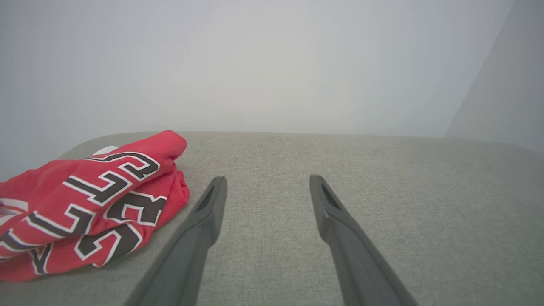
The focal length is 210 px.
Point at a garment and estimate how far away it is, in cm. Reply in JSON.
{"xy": [84, 204], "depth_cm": 14.8}
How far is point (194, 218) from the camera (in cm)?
7.6
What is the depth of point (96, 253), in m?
0.151
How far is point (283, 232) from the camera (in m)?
0.206
